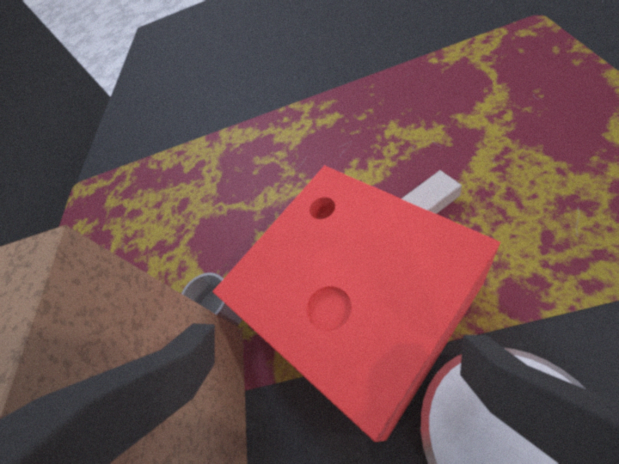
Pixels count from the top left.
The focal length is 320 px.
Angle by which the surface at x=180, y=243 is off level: 0°
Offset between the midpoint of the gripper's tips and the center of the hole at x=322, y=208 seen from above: 10.1 cm
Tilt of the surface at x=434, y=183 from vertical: 90°
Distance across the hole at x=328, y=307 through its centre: 2.6 cm
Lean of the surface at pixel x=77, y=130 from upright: 0°
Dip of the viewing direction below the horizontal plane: 55°
